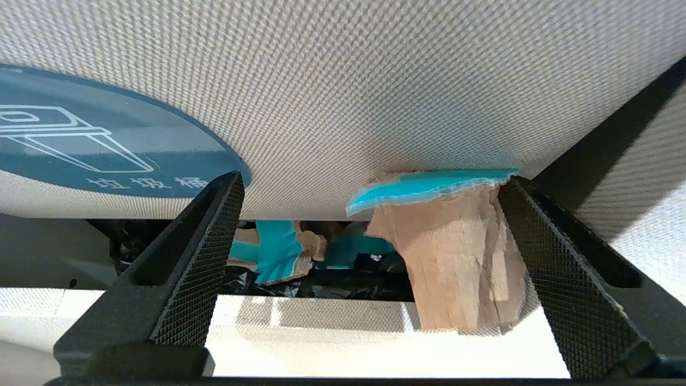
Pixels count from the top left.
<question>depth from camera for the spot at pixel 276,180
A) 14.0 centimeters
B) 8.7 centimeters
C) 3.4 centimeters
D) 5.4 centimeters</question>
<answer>A</answer>
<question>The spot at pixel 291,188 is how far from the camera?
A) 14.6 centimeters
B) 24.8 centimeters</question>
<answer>A</answer>
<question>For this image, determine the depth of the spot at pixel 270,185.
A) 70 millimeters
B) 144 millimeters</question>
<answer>B</answer>
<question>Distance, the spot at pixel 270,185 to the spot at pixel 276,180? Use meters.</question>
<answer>0.006 meters</answer>
